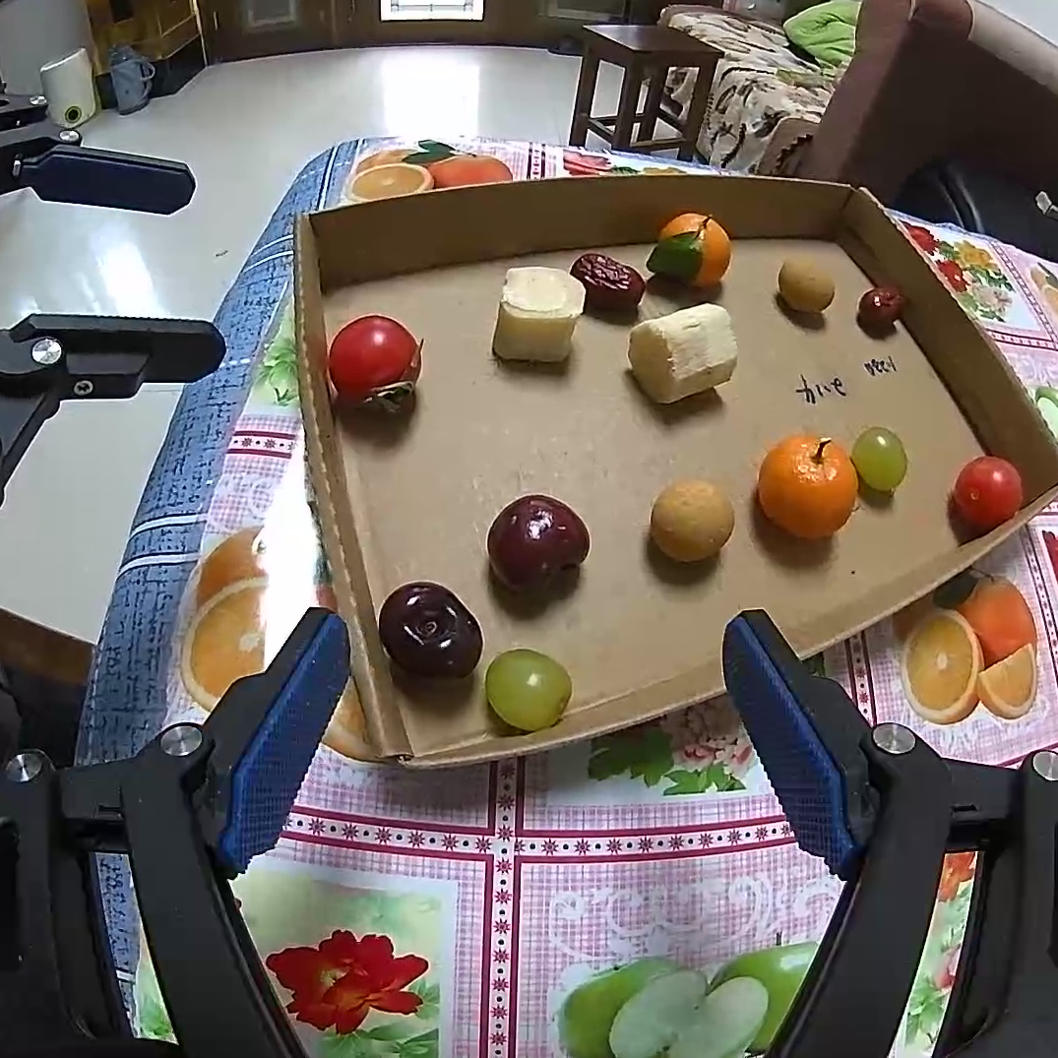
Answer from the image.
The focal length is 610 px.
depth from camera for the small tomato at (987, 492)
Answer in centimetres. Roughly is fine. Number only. 20
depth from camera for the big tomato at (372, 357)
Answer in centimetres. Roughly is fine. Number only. 19
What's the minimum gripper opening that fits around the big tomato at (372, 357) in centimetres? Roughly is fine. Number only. 3
